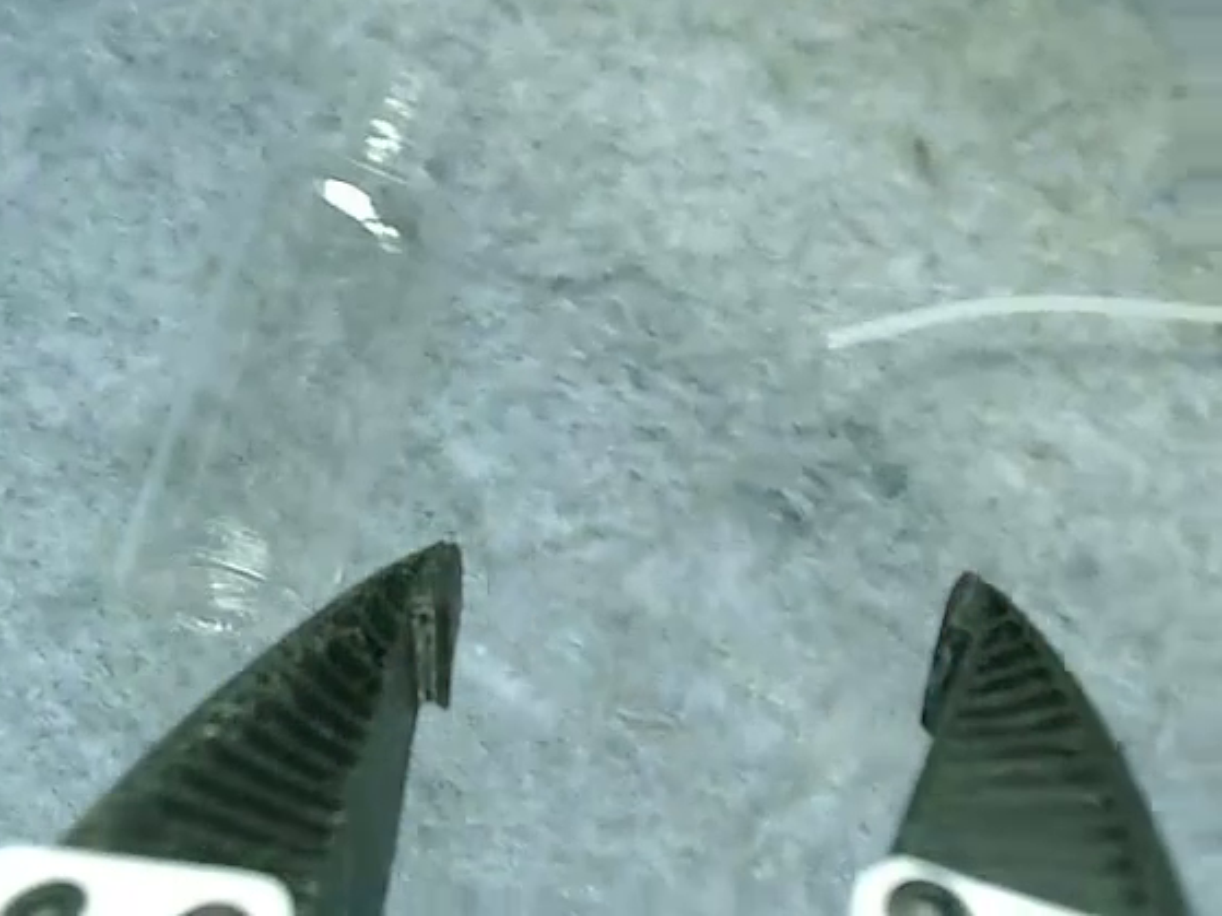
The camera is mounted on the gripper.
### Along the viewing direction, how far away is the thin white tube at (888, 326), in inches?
8.0 inches.

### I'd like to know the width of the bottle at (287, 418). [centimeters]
4.8 centimeters.

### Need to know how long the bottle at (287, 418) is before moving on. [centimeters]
13.1 centimeters.

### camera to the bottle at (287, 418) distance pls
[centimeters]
21.6 centimeters.

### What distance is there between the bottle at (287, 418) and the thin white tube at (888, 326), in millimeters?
130 millimeters.

